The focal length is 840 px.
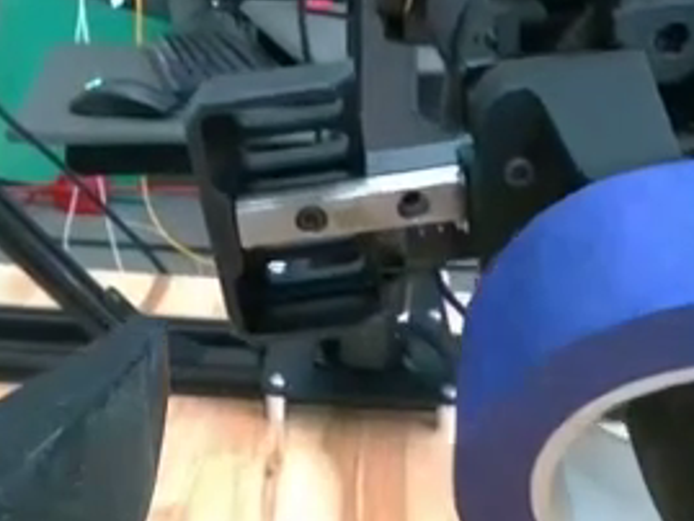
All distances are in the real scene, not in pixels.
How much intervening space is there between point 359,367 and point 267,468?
9.9 centimetres

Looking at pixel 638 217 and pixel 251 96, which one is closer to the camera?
pixel 638 217

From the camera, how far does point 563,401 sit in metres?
0.089

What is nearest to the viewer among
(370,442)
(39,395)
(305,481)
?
(39,395)

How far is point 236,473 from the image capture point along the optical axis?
1.560 feet

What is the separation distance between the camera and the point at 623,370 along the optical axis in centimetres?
8.7

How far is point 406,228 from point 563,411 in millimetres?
79

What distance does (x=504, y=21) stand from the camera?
0.171 m

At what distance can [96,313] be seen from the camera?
1.749 ft

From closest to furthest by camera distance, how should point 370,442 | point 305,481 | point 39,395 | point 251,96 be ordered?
point 39,395, point 251,96, point 305,481, point 370,442

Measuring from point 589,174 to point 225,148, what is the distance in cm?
6.5

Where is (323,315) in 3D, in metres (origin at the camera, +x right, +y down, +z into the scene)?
(-0.005, 0.011, 0.178)

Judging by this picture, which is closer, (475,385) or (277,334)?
(475,385)

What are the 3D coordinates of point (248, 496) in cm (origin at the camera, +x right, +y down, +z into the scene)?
(-5.3, 12.7, 45.7)

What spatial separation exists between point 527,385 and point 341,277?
9.0 centimetres

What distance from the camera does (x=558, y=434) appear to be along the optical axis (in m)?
0.092

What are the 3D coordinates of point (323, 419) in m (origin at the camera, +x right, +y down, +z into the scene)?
(-0.015, 0.099, 0.534)

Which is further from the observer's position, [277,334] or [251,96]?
[277,334]

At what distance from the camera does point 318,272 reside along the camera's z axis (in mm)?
176

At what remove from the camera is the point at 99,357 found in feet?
0.302

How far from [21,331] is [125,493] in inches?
20.78

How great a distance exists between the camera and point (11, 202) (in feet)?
1.677
